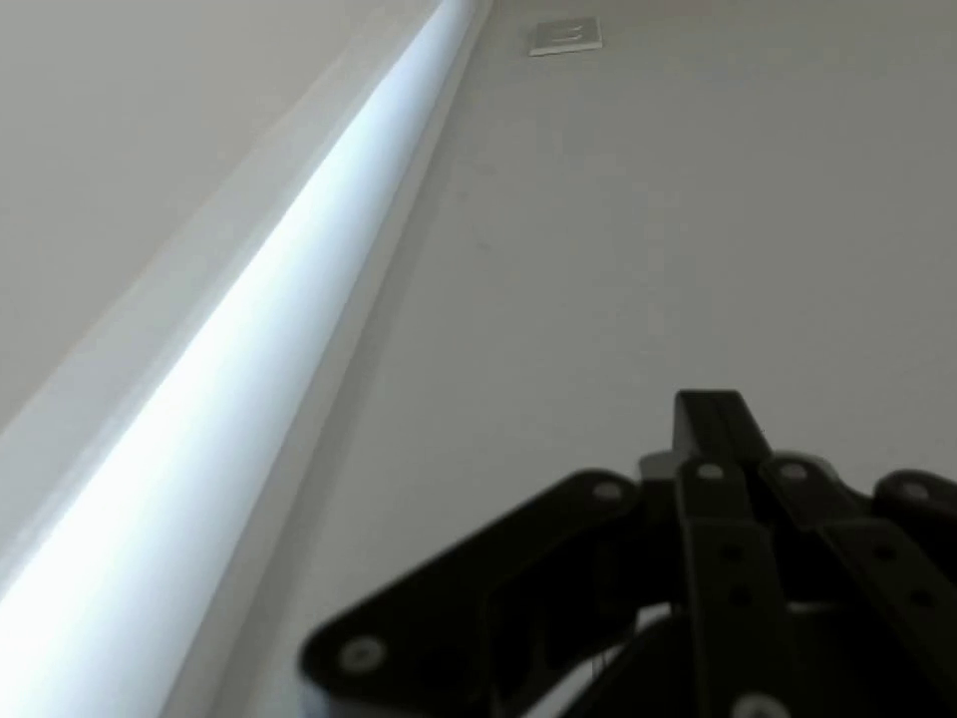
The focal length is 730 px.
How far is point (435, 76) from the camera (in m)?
0.613
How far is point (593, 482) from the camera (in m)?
0.120
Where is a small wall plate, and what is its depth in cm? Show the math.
Location: (565, 35)
Edges: (529, 40), (599, 32)
Apparent size = sqrt((599 - 529)^2 + (40 - 32)^2) = 70 px
Real size: about 7.3 cm
Distance = focal length * real size / apparent size = 730 * 7.3 / 70 = 76.1 cm
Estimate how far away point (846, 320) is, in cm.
32.3
